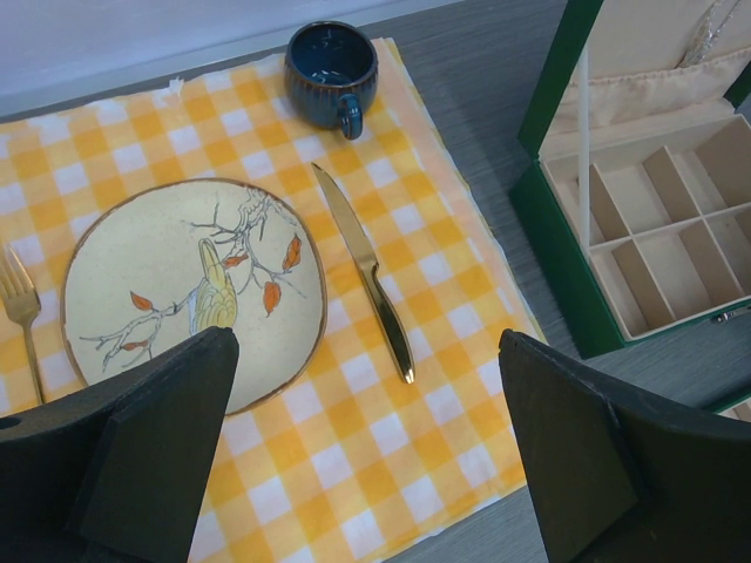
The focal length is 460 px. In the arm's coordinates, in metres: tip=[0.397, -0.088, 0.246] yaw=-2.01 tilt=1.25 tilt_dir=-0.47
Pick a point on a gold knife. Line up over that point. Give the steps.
Gold knife: pixel (360, 249)
Where the gripper would land: (340, 412)
Gap right in the image ~ 0.014 m
Gap up in the image ~ 0.137 m
Image right, in the arm's axes = (cos(yaw), sin(yaw)) = (cos(-2.01), sin(-2.01)) = (-0.425, -0.905)
Image up, in the arm's axes = (-sin(yaw), cos(yaw)) = (0.905, -0.425)
Move = gap right * image right + gap up * image up = 0.014 * (-0.425, -0.905) + 0.137 * (0.905, -0.425) = (0.118, -0.071) m
Target = tip + move = (0.397, -0.088) + (0.118, -0.071) = (0.515, -0.159) m
Length of the move = sqrt(0.118**2 + (-0.071)**2) = 0.138 m
Lined up before the move (within 0.02 m)? 0.138 >= 0.02, so no
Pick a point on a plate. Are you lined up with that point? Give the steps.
Plate: pixel (194, 255)
Where the gripper would land: (340, 412)
Gap right in the image ~ -0.123 m
Gap up in the image ~ 0.122 m
Image right, in the arm's axes = (cos(yaw), sin(yaw)) = (cos(-2.01), sin(-2.01)) = (-0.425, -0.905)
Image up, in the arm's axes = (-sin(yaw), cos(yaw)) = (0.905, -0.425)
Move = gap right * image right + gap up * image up = -0.123 * (-0.425, -0.905) + 0.122 * (0.905, -0.425) = (0.163, 0.059) m
Target = tip + move = (0.397, -0.088) + (0.163, 0.059) = (0.560, -0.029) m
Length of the move = sqrt(0.163**2 + 0.059**2) = 0.173 m
Lined up (within 0.02 m)? 0.173 >= 0.02, so no
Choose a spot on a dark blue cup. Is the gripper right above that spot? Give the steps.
Dark blue cup: pixel (332, 59)
Where the gripper would land: (340, 412)
Gap right in the image ~ -0.016 m
Gap up in the image ~ 0.316 m
Image right, in the arm's axes = (cos(yaw), sin(yaw)) = (cos(-2.01), sin(-2.01)) = (-0.425, -0.905)
Image up, in the arm's axes = (-sin(yaw), cos(yaw)) = (0.905, -0.425)
Move = gap right * image right + gap up * image up = -0.016 * (-0.425, -0.905) + 0.316 * (0.905, -0.425) = (0.293, -0.120) m
Target = tip + move = (0.397, -0.088) + (0.293, -0.120) = (0.690, -0.208) m
Length of the move = sqrt(0.293**2 + (-0.120)**2) = 0.317 m
Lined up (within 0.02 m)? 0.317 >= 0.02, so no
